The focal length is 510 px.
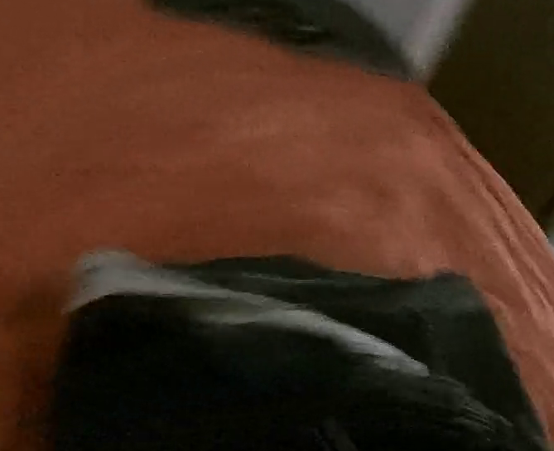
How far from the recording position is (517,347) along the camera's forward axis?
47.3cm

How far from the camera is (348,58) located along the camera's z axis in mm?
922

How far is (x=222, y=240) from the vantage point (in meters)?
0.368

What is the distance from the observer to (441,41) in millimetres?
1436

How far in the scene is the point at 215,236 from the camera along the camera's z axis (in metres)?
0.367

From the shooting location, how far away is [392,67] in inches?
39.08
